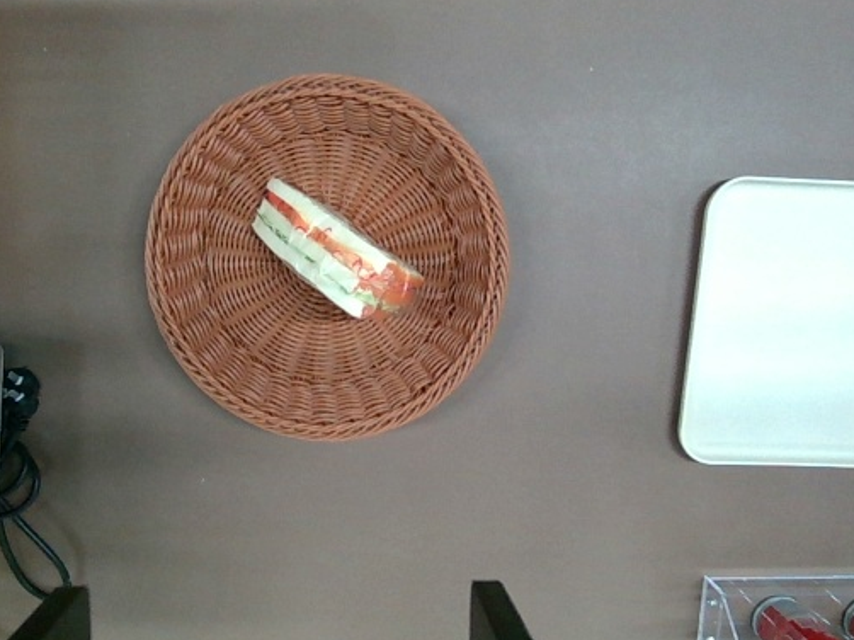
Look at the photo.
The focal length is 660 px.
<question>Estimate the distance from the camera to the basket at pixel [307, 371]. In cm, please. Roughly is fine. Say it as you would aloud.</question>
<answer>Fifty-nine centimetres.</answer>
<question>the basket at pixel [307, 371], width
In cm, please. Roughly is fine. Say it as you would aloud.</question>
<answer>Twenty-nine centimetres.</answer>
